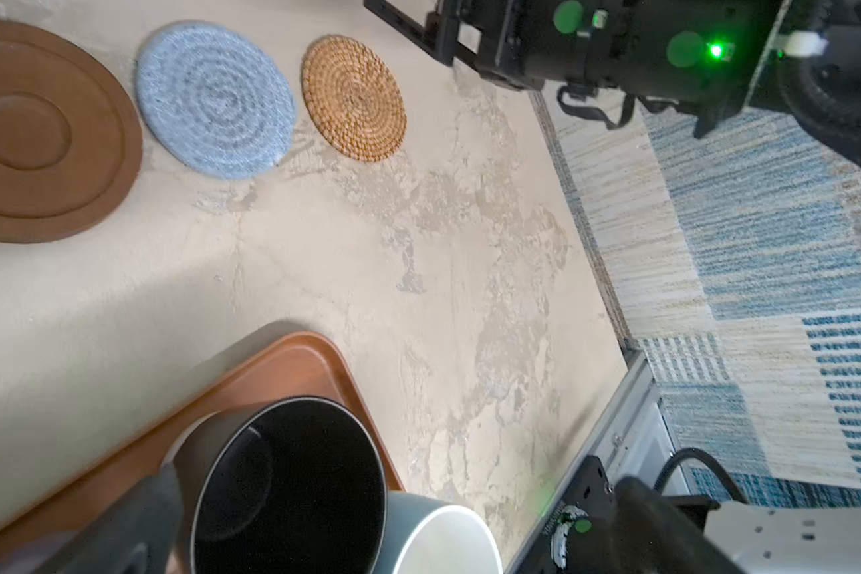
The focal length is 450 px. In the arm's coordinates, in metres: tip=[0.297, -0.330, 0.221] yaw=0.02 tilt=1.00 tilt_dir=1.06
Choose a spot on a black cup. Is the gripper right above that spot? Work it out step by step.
Black cup: at (289, 531)
Going straight down, the gripper lands at: (220, 468)
Offset right in the image: about 0.061 m
Offset up in the image: about -0.036 m
Image right, in the arm's axes = (cos(yaw), sin(yaw)) = (cos(0.02), sin(0.02)) = (1.000, 0.020)
Image up, in the arm's axes = (-sin(yaw), cos(yaw)) = (-0.020, 1.000)
Move = offset right * image right + offset up * image up = 0.061 * (1.000, 0.020) + (-0.036) * (-0.020, 1.000) = (0.062, -0.035) m
Goal = tip + move = (0.297, -0.330) + (0.062, -0.035) = (0.359, -0.365) m
Length of the move = sqrt(0.062^2 + (-0.035)^2) = 0.071 m
Lined up (within 0.02 m)? 0.071 >= 0.02, so no
